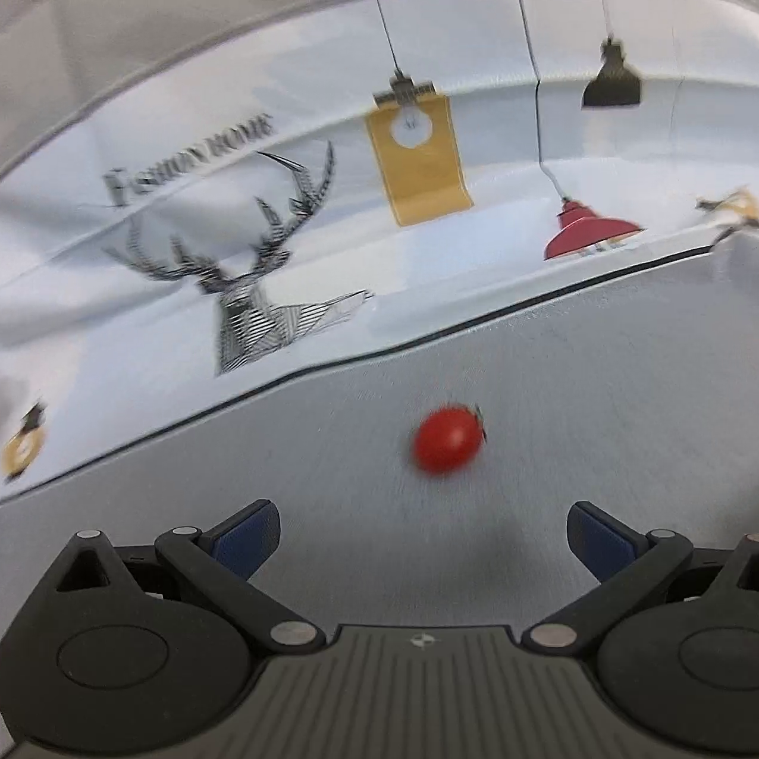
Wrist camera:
**Question:** Not the length, the width: how wide is the small red tomato?
**Answer:** ~3 cm

**Question:** Tell me how far into the scene the small red tomato sits, measured from the camera.
**Answer:** ~20 cm

